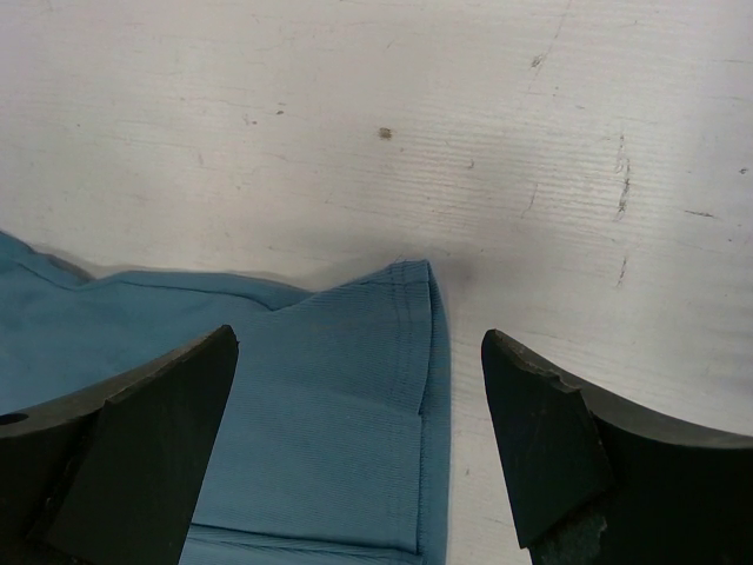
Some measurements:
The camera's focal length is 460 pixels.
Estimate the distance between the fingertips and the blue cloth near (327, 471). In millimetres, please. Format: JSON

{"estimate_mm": 151}

